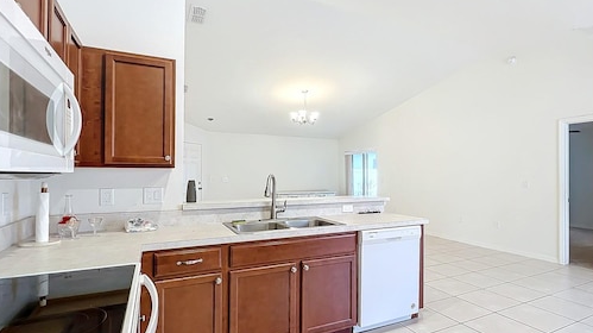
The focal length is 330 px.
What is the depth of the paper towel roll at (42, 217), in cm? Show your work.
Opposite edges: (44, 183), (43, 243)
Real size ≈ 34.3 cm
Size in the image = √((44 − 43)² + (243 − 183)²) = 60 px
Depth = focal length × real size / size in the image = 330 × 34.3 / 60 = 188.6 cm
